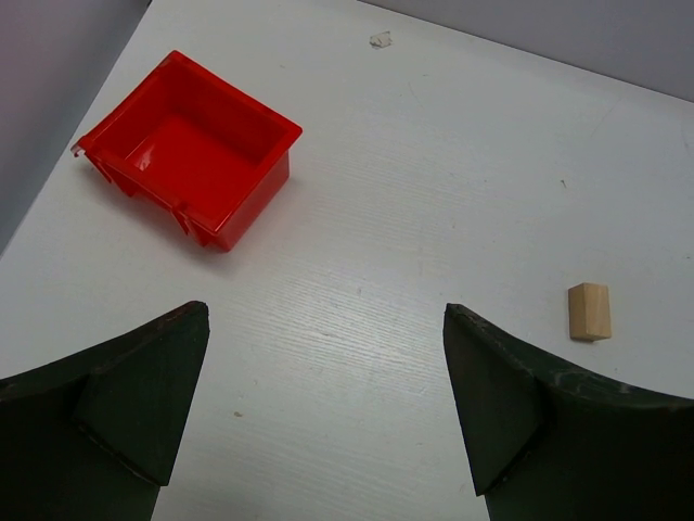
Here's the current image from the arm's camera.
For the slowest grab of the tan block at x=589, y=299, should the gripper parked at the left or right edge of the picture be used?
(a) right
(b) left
b
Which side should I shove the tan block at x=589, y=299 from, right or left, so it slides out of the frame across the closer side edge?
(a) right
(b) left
b
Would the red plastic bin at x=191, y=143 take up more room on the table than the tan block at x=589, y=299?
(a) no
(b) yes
b
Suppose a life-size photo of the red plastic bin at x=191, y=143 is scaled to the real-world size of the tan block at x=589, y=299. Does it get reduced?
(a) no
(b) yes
b
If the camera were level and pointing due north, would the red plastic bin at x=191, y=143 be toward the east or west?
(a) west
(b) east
a
